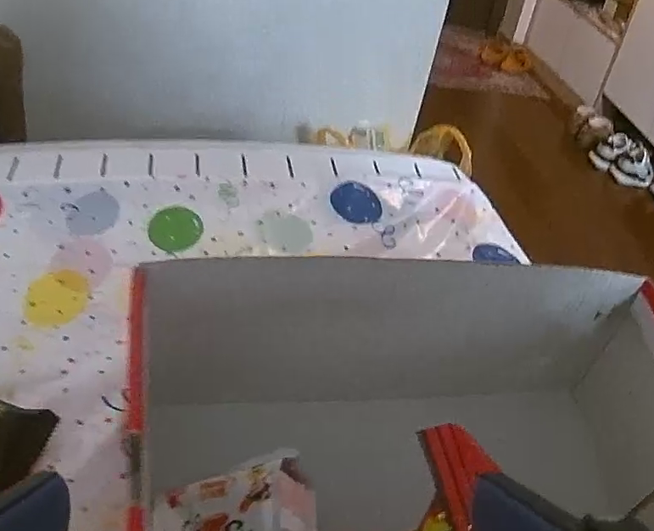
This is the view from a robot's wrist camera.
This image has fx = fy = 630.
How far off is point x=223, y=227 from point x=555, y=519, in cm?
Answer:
38.0
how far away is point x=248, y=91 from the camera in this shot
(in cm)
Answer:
120.7
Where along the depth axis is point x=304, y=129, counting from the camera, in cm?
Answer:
130.1
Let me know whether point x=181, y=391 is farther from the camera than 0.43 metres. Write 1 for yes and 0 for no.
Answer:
0
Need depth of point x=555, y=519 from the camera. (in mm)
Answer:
103
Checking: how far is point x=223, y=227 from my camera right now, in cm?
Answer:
45.7
